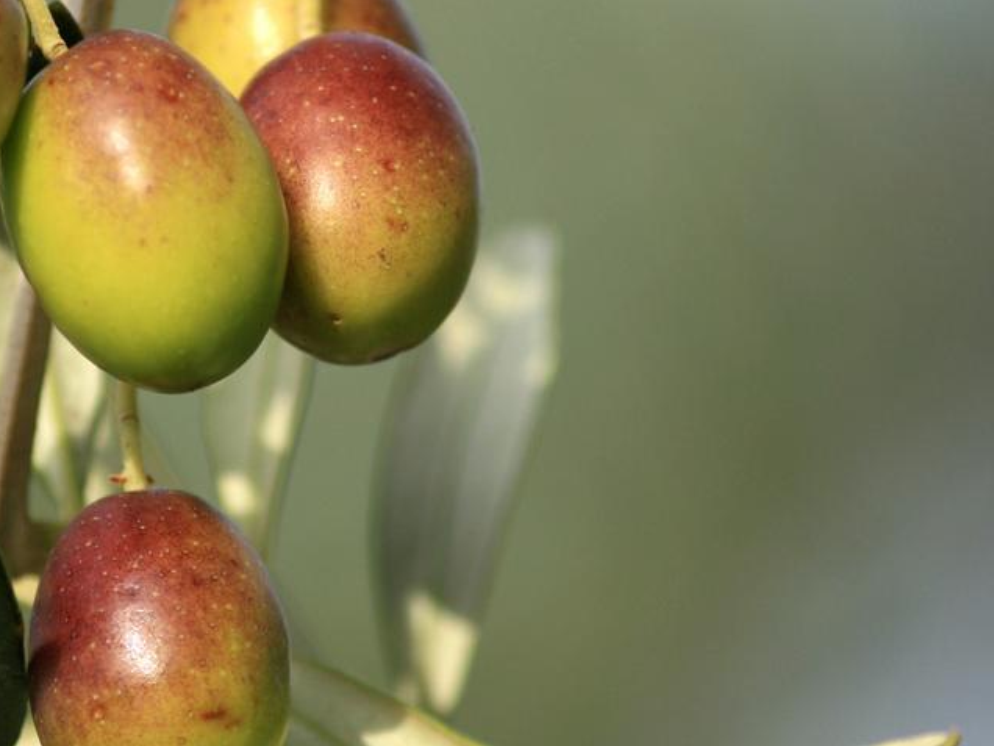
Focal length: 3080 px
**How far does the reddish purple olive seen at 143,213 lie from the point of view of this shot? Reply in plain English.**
I'd say 16.2 centimeters.

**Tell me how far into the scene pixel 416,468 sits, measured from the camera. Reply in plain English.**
Its depth is about 25.2 centimeters.

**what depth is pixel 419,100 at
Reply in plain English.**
Estimated at 18.1 centimeters.

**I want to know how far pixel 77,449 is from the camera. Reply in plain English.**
Close to 23.0 centimeters.

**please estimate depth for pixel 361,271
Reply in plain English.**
I'd say 17.7 centimeters.

